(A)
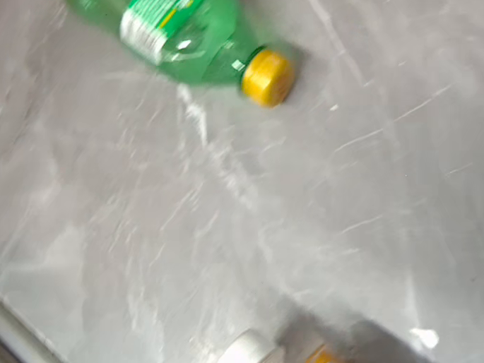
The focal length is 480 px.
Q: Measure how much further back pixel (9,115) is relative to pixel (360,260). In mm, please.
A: 153 millimeters
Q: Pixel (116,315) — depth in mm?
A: 321 millimeters
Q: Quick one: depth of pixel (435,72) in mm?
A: 249 millimeters
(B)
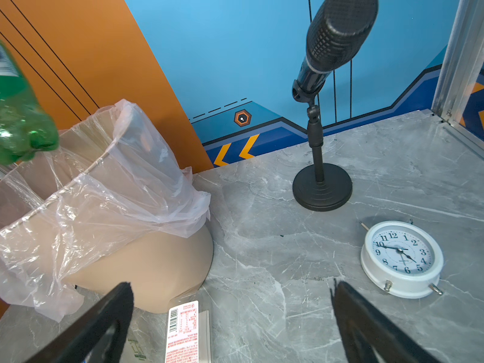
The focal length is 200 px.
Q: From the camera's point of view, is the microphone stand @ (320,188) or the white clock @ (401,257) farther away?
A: the microphone stand
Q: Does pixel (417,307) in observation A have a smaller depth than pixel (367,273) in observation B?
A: yes
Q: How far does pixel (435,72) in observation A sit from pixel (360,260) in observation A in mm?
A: 107 millimeters
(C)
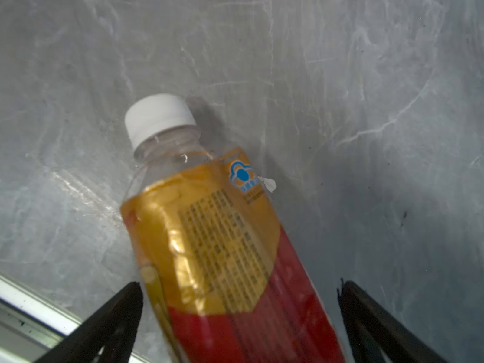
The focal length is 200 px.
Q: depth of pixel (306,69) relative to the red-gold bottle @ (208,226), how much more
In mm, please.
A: 61 millimeters
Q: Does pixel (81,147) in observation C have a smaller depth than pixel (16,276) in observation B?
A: yes
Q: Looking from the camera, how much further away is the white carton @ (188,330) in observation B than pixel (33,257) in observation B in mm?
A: 129 millimeters
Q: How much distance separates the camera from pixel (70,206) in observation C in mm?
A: 111 millimeters
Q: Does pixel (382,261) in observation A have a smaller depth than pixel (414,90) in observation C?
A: no
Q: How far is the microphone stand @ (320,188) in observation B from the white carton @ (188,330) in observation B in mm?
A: 326 millimeters
